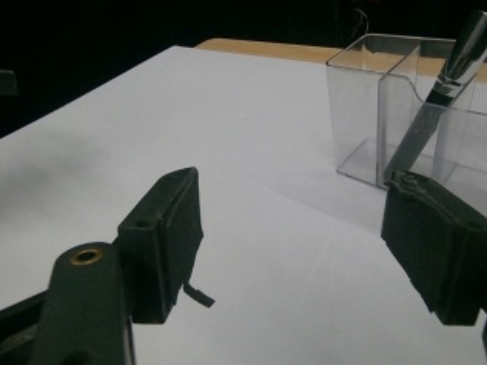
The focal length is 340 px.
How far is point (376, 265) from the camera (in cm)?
22.5
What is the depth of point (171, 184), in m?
0.090
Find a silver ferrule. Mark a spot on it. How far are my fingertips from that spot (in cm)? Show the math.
Where the fingertips would meet: pixel (292, 204), depth ≈ 11.2 cm
Silver ferrule: pixel (483, 28), depth ≈ 19.7 cm
Forward = object depth - fingertip depth = 19.7 - 11.2 = 8.5 cm
Right of the fingertips ≈ 12.0 cm
Down from the fingertips ≈ -9.9 cm
Distance = sqrt(forward^2 + right^2 + down^2) = sqrt(8.5^2 + 12.0^2 + (-9.9)^2) = 17.7 cm
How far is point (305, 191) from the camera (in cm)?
29.0
